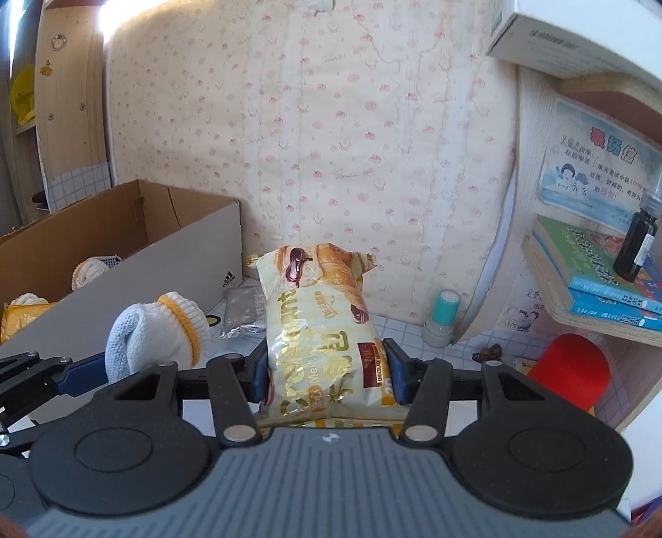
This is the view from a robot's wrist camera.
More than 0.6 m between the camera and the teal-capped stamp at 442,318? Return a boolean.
False
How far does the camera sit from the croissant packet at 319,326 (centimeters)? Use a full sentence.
Looking through the camera, the croissant packet at 319,326 is about 11.6 cm away.
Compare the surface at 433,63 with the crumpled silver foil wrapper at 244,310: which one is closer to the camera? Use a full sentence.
Of the crumpled silver foil wrapper at 244,310 and the surface at 433,63, the one nearer the lens is the surface at 433,63.
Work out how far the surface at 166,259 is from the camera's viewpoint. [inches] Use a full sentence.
The surface at 166,259 sits 10.4 in from the camera.
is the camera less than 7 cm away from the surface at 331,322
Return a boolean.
False
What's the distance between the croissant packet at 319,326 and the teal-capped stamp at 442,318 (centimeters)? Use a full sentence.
The 3D distance between the croissant packet at 319,326 and the teal-capped stamp at 442,318 comes to 24.0 cm.
